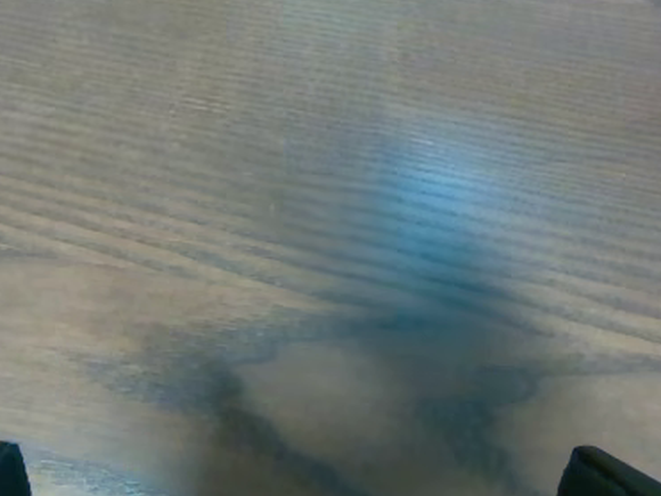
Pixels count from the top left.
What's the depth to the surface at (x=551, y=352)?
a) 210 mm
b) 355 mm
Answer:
a
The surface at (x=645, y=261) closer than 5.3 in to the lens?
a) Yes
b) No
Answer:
b
